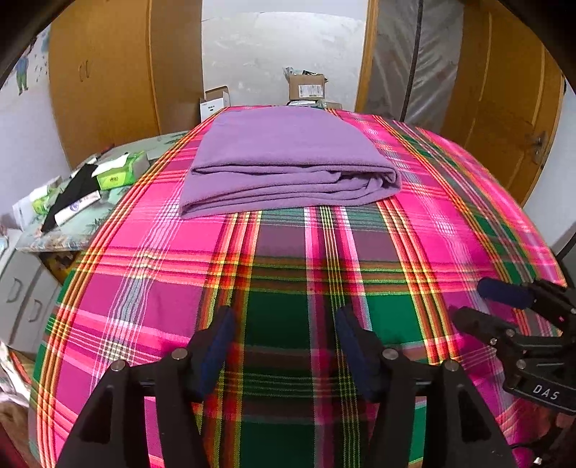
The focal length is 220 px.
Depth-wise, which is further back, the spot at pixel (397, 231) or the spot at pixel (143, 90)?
The spot at pixel (143, 90).

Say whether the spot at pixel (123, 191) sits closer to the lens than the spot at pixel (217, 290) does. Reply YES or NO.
NO.

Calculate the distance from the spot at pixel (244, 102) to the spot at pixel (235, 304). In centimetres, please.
140.7 cm.

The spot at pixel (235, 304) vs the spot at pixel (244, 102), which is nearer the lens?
The spot at pixel (235, 304).

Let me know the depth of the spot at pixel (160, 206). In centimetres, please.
19.6 cm.

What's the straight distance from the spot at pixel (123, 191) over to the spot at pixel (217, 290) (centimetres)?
50.0 cm.

